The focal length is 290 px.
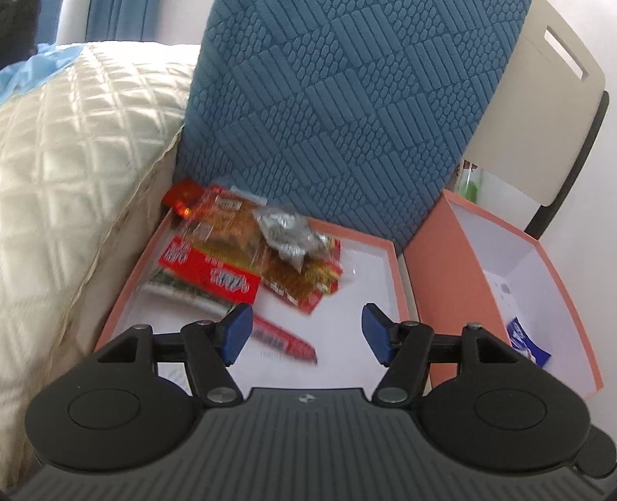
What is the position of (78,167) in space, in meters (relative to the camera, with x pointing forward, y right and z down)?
(0.186, -0.201, -0.070)

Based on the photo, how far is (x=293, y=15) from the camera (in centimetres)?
23.7

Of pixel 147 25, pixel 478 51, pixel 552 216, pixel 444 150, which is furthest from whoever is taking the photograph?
pixel 147 25

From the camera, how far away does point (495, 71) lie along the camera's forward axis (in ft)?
0.851

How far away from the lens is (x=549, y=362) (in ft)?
1.259

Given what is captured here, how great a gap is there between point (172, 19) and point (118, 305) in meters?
2.039

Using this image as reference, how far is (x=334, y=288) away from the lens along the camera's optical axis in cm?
37.6

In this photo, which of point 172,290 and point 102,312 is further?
point 172,290

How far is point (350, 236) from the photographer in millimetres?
432

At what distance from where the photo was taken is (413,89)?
0.292 meters

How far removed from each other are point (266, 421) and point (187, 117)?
0.348 meters

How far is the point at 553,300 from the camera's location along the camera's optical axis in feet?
1.366

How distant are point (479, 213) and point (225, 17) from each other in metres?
0.463

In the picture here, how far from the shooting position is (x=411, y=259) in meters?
0.441

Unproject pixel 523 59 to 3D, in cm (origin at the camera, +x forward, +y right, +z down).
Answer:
(27.5, 31.8, -28.4)

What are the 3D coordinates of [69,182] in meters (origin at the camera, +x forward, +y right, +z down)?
(0.175, -0.199, -0.055)

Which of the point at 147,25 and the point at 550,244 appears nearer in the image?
the point at 550,244

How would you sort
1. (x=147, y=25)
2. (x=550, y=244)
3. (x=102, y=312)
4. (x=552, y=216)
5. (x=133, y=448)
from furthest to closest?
(x=147, y=25) > (x=550, y=244) > (x=552, y=216) > (x=102, y=312) > (x=133, y=448)

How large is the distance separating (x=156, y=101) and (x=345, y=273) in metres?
0.336

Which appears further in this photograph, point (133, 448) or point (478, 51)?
point (478, 51)

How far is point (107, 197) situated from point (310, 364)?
0.257 metres

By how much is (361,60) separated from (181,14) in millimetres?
1888

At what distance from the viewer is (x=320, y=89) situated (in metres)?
0.296
